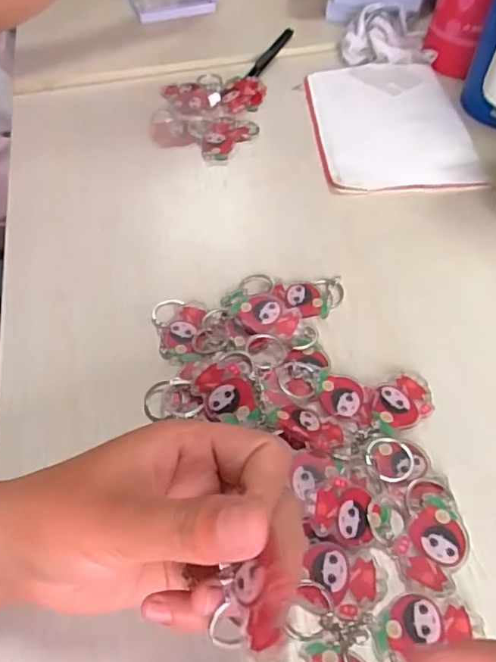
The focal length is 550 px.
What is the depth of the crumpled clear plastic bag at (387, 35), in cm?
56.4
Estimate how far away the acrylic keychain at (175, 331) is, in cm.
36.1
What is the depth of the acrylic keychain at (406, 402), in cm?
31.6
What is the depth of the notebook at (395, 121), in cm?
49.7
